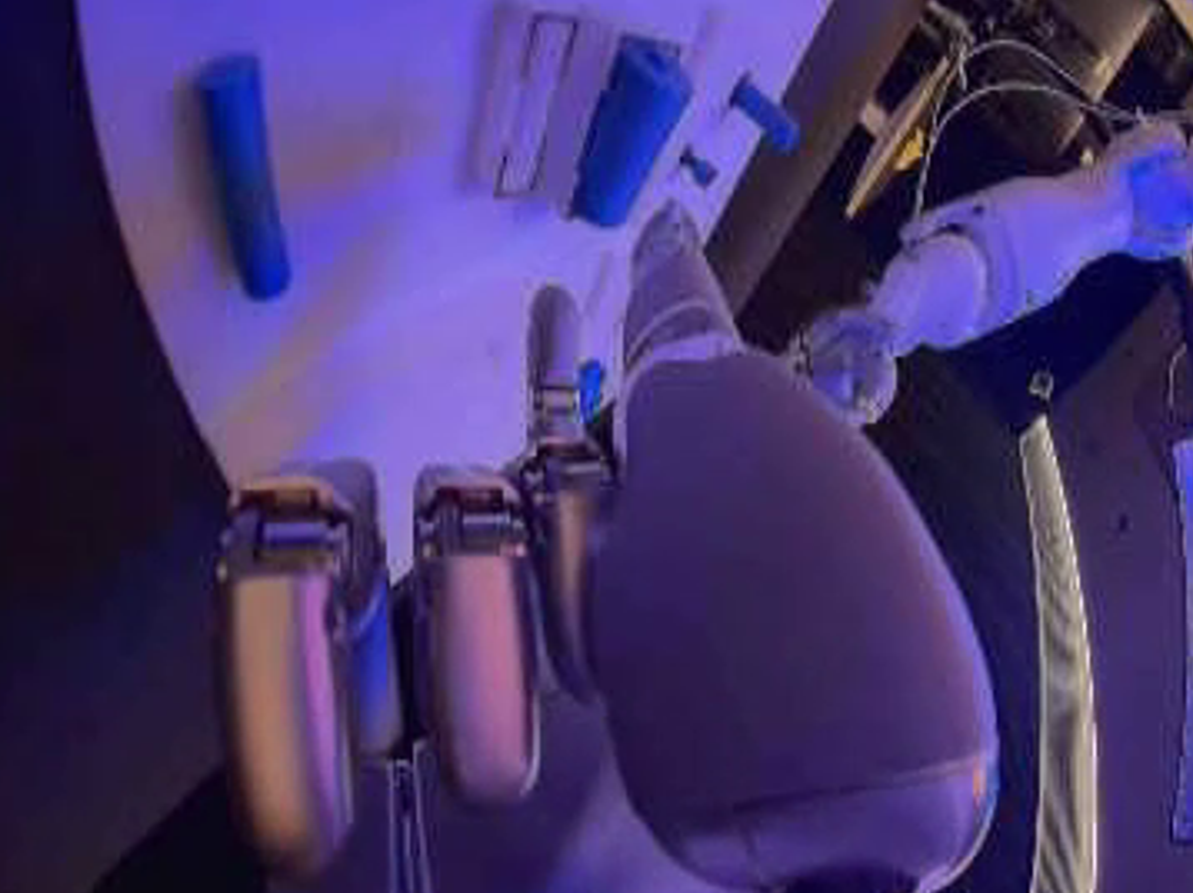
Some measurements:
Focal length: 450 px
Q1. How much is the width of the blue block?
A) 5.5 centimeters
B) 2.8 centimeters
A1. B

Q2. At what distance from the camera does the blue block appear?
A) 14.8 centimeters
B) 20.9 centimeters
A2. A

